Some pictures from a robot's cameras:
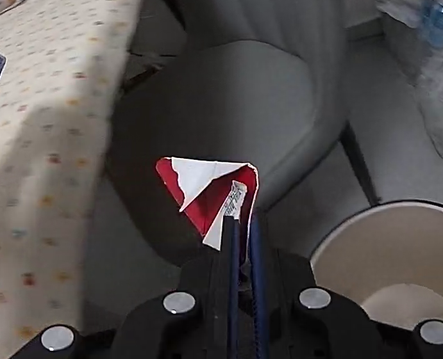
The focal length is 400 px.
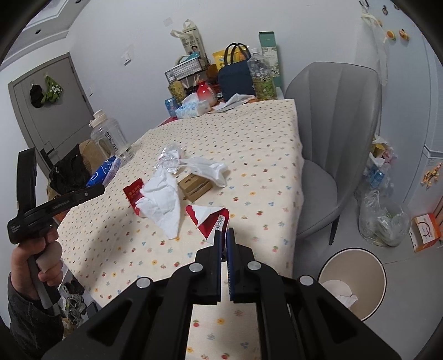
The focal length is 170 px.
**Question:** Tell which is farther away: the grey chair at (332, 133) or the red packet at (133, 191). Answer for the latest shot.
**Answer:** the grey chair

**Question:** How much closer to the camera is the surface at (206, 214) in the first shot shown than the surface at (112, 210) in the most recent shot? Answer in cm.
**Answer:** 18.6 centimetres

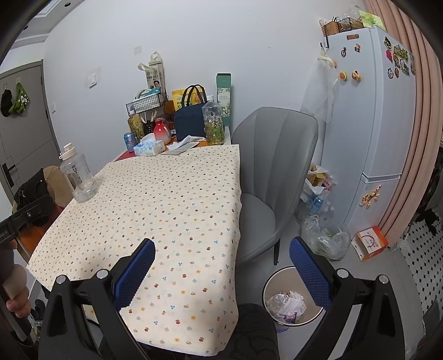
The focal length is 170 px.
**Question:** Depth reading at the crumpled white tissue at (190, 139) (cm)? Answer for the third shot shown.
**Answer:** approximately 81.6 centimetres

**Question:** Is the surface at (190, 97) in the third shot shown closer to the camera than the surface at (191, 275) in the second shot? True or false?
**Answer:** false

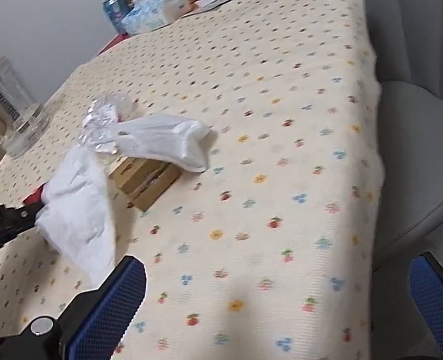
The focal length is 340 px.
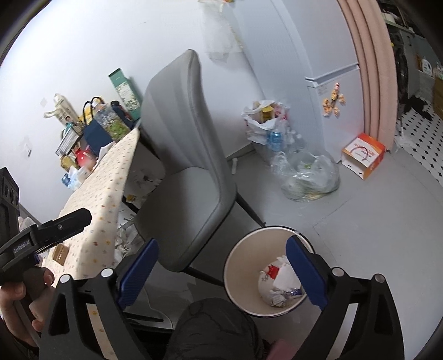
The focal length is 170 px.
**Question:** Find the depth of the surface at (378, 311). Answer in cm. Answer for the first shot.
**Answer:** approximately 58.7 centimetres

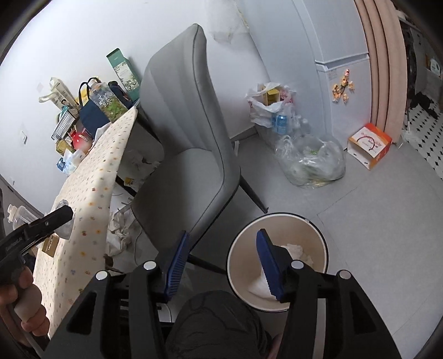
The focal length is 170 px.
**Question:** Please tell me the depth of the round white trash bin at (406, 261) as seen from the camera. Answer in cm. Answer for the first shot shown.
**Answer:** approximately 53.9 centimetres

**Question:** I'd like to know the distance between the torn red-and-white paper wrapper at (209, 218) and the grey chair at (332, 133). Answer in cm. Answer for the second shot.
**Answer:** approximately 64.1 centimetres

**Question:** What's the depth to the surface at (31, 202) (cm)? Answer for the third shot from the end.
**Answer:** approximately 28.8 centimetres

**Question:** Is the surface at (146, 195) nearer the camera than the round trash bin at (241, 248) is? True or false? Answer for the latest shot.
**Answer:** false

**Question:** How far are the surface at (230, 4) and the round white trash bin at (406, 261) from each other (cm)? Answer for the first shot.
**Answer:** approximately 57.5 centimetres

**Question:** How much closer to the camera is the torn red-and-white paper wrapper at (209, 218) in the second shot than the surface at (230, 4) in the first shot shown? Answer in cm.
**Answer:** 57.0 centimetres

